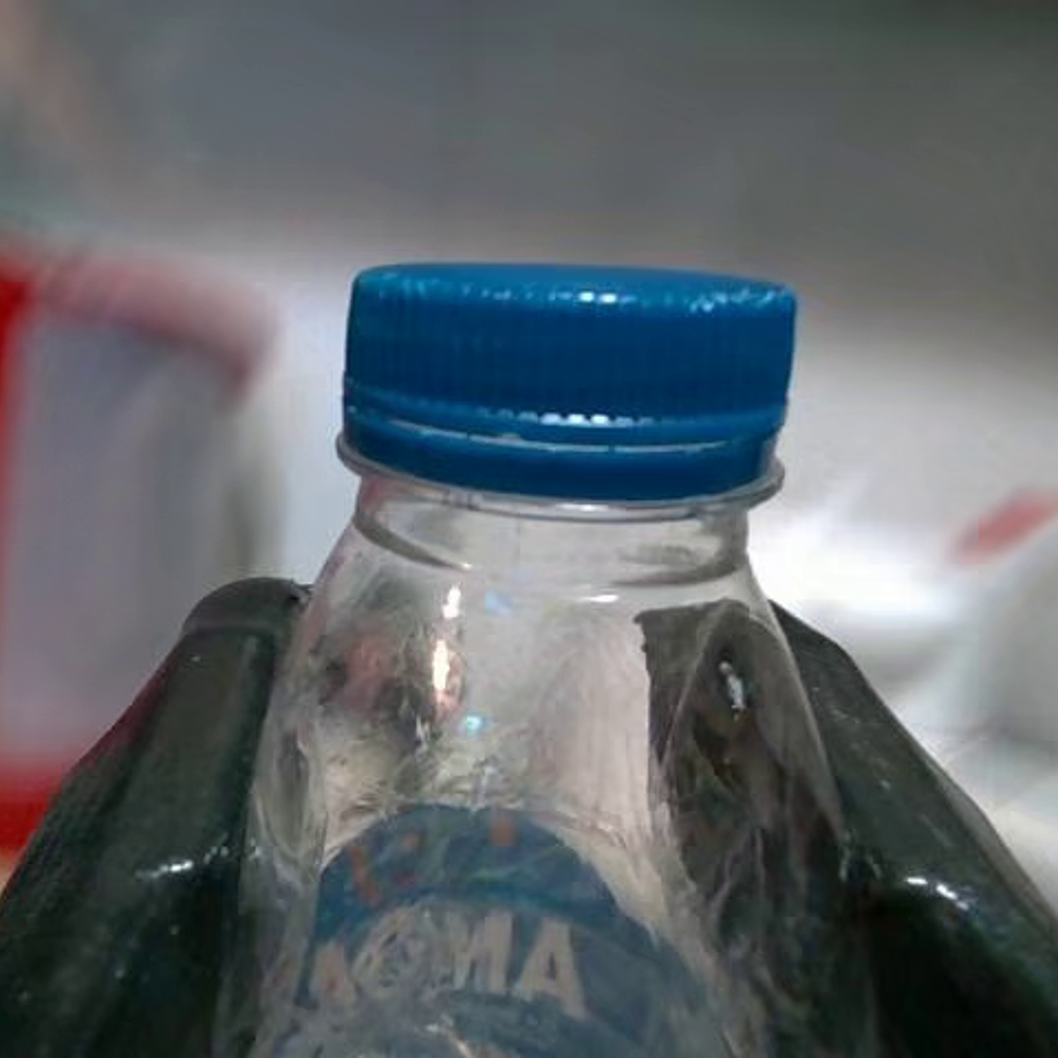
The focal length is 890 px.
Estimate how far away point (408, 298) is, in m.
0.063
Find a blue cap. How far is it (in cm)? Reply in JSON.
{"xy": [514, 380], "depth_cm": 6.0}
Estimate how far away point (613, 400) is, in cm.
6.1
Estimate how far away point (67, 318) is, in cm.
37.7
